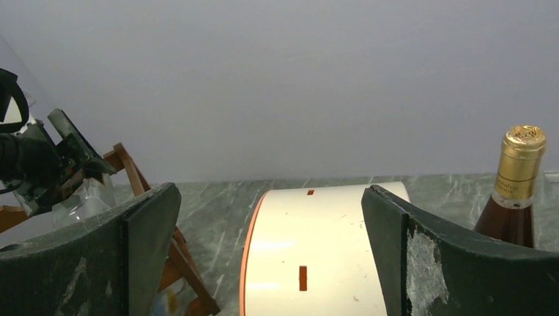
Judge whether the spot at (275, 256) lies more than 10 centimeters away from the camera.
yes
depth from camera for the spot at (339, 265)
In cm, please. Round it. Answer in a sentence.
The range from the camera to the spot at (339, 265) is 29 centimeters.
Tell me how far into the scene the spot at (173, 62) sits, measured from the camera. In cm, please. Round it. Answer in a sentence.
The spot at (173, 62) has a depth from the camera of 68 centimeters.
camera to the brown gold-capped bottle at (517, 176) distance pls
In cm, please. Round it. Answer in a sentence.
Relative to the camera, the brown gold-capped bottle at (517, 176) sits at a depth of 27 centimeters.
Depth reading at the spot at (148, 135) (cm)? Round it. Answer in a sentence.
The spot at (148, 135) sits 84 centimeters from the camera.
